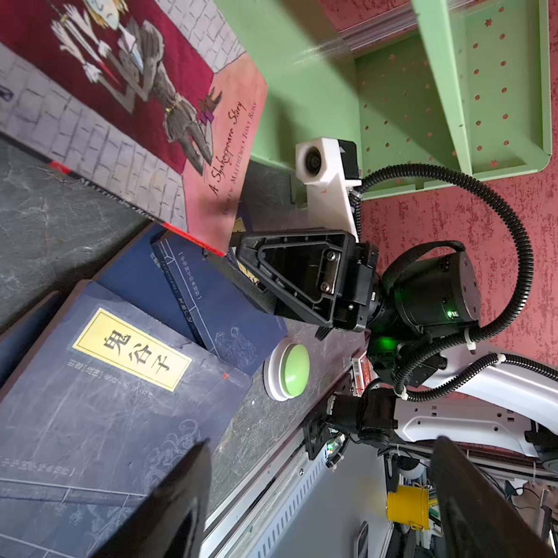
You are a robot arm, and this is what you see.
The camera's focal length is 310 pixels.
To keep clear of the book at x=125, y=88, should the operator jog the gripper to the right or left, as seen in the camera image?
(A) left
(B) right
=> B
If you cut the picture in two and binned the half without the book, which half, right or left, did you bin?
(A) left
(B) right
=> B
